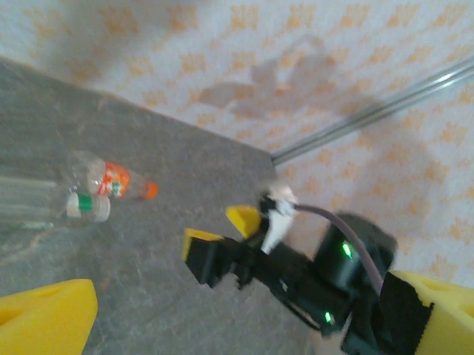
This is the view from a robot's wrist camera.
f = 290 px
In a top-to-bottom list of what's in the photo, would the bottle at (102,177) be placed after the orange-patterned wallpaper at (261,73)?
yes
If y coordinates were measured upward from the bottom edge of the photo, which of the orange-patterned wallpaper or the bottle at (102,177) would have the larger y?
the orange-patterned wallpaper
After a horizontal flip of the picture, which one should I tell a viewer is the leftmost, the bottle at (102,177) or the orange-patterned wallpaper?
the orange-patterned wallpaper
